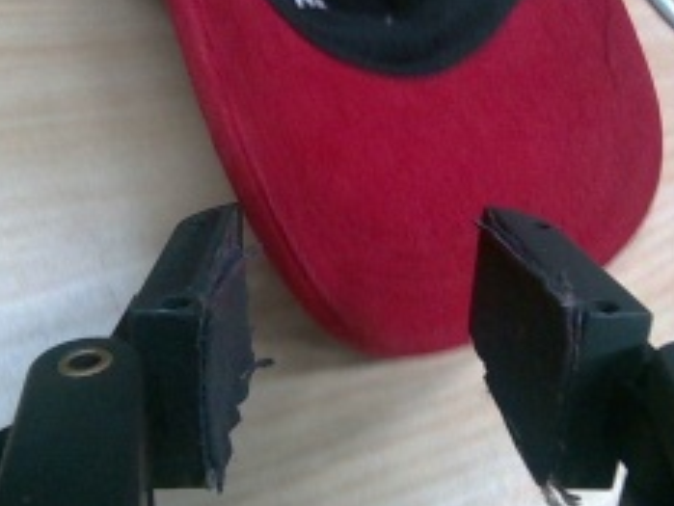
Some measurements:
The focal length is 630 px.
- Which one is less deep in the scene, the spot at pixel (65, 137) or the spot at pixel (652, 417)?
- the spot at pixel (652, 417)
- What's the distance from my viewpoint to the brim seen at (444, 163)? Measure in inches.
- 7.2 inches
- What's farther from the viewpoint: the spot at pixel (493, 455) or the spot at pixel (539, 76)?
- the spot at pixel (539, 76)
- Estimate depth: the spot at pixel (59, 13). Measure in inches.
- 7.5 inches
- Length of the straight line joining the spot at pixel (562, 15) and the brim seen at (444, 163)? Measure in inches.
- 3.4 inches
- What's the range from the camera to the spot at pixel (438, 414)? Measure in inches.
- 6.2 inches
